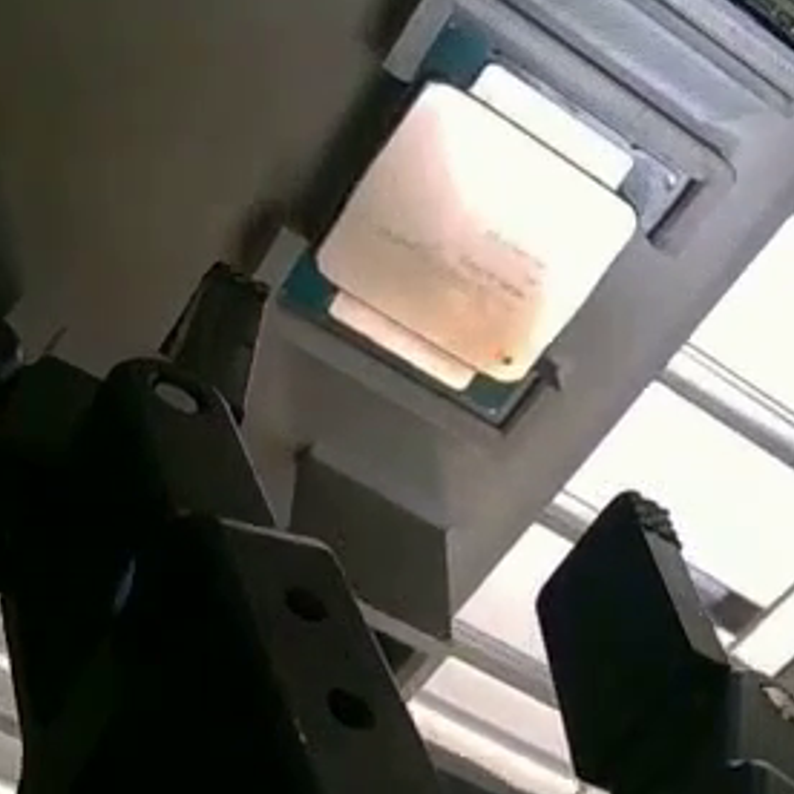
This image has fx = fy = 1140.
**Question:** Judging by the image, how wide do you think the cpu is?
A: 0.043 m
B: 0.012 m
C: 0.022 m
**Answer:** A

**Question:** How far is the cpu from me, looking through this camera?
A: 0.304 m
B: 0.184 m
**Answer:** B

